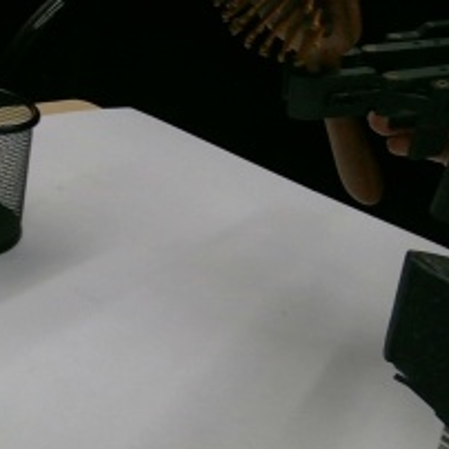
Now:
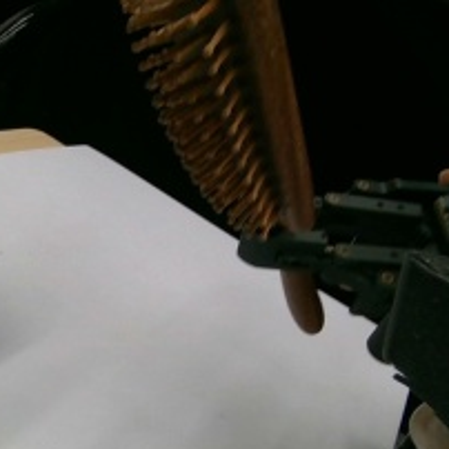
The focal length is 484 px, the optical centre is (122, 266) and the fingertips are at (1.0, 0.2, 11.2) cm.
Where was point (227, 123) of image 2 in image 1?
out of view
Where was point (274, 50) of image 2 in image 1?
out of view
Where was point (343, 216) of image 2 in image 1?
[383, 62]
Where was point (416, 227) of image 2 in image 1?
out of view
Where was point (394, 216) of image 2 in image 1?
[432, 48]
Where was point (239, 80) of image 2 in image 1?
out of view
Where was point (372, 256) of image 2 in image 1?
[422, 74]
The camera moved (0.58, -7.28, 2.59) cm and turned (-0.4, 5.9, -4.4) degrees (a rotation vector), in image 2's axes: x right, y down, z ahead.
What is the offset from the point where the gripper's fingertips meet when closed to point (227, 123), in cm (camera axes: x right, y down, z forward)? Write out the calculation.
Same point in image 1: out of view, so can't triangulate
Depth: about 16.6 cm
Right of the camera = (x - centre x) * depth / focal length = (227 - 122) * 16.6 / 484 = 3.6 cm
Down from the camera = (y - centre y) * depth / focal length = (123 - 266) * 16.6 / 484 = -4.9 cm
From the fingertips = (right, down, depth) - fingertips = (3.6, -4.9, 16.6) - (1.0, 0.2, 11.2) = (2.6, -5.1, 5.4) cm
Would the fingertips close on that exact spot? no
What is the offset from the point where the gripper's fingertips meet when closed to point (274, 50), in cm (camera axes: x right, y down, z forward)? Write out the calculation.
Same point in image 1: out of view, so can't triangulate
Depth: about 15.1 cm
Right of the camera = (x - centre x) * depth / focal length = (274 - 122) * 15.1 / 484 = 4.7 cm
Down from the camera = (y - centre y) * depth / focal length = (50 - 266) * 15.1 / 484 = -6.7 cm
From the fingertips = (right, down, depth) - fingertips = (4.7, -6.7, 15.1) - (1.0, 0.2, 11.2) = (3.7, -6.9, 3.9) cm
Would the fingertips close on that exact spot? no
